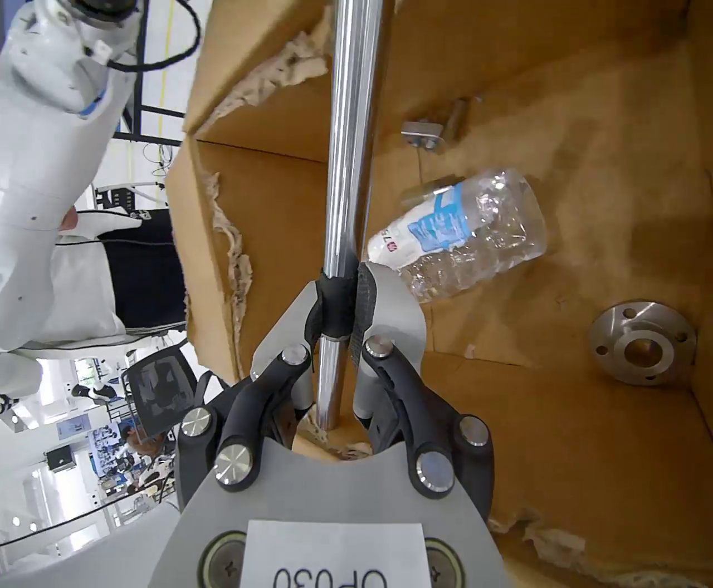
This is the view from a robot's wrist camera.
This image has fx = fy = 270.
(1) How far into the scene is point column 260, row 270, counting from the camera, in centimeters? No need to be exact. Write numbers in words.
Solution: twenty-six centimetres
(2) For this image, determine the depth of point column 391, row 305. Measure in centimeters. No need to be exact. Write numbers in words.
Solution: ten centimetres
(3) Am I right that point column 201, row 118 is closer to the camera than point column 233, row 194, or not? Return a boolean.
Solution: true
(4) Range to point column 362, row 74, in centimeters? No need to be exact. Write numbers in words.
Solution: eight centimetres
